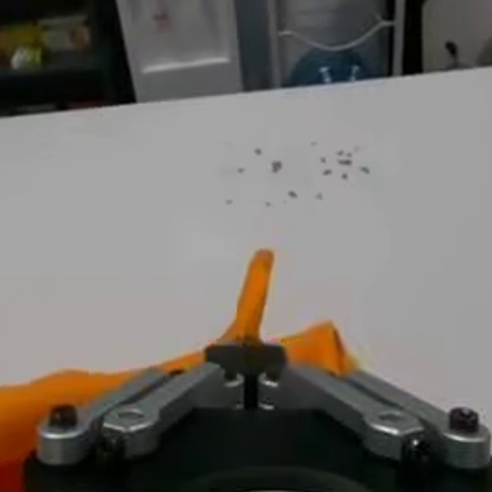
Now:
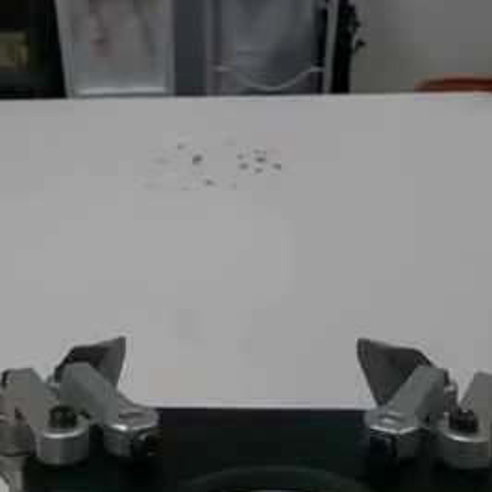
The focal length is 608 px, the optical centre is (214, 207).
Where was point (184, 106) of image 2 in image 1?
[256, 102]
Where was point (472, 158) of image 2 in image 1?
out of view
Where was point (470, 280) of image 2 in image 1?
out of view
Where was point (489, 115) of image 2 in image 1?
out of view
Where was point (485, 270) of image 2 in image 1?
out of view
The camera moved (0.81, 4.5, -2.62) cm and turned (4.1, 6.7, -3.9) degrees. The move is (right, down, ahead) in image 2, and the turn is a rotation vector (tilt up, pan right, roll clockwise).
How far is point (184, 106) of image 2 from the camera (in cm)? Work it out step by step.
In image 1: (256, 102)
Lens distortion: small
Corrected for the turn = (256, 102) rotated by (-4.1, -6.7, 3.9) degrees = (190, 147)
Parallax in y = 147 - 106 = 41 px
Pixels from centre = 147 - 207 = -60 px
Depth = (focal length * move down - pixels from centre * move ahead) / parallax = (608 * 4.5 - (-60) * (-2.62)) / 41 = (2736 - 157.2) / 41 = 2578.8 / 41 = 62.9 cm
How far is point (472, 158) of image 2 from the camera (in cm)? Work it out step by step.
In image 1: out of view, so can't triangulate
Depth: about 51.9 cm
